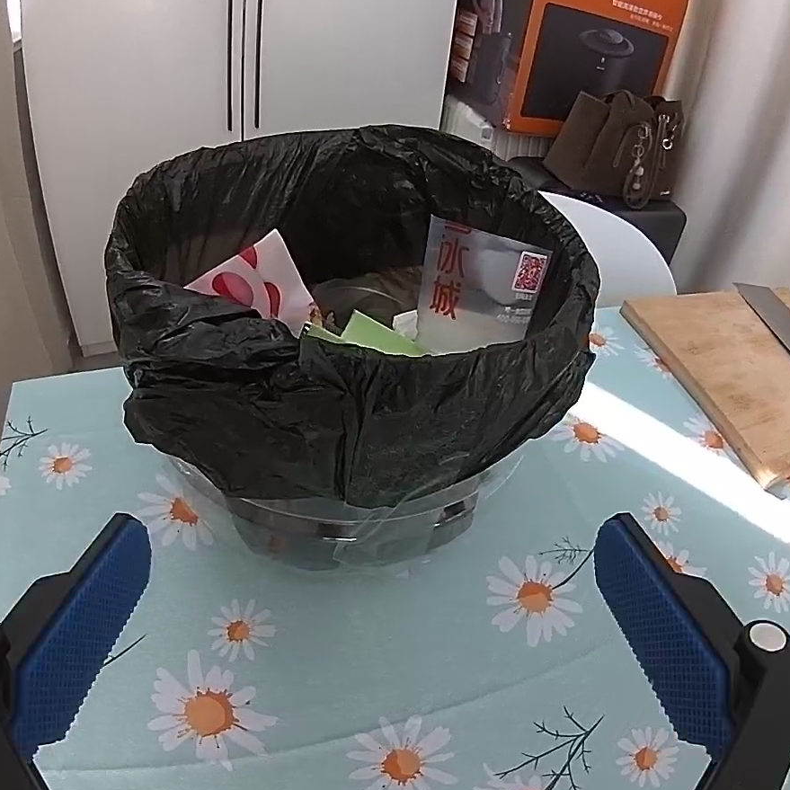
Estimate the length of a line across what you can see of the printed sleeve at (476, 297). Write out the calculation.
Real size ≈ 6.1 cm
Endpoints: (421, 281), (531, 314)
Size in the image = √((531 - 421)² + (314 - 281)²) = 115 px
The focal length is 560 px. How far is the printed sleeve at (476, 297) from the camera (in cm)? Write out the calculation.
Distance = focal length × real size / size in the image = 560 × 6.1 / 115 = 29.7 cm
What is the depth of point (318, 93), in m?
1.179
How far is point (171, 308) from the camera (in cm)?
16.6
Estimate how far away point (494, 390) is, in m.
0.196
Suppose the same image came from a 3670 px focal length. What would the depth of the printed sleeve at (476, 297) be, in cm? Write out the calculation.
Distance = focal length × real size / size in the image = 3670 × 6.1 / 115 = 194.7 cm
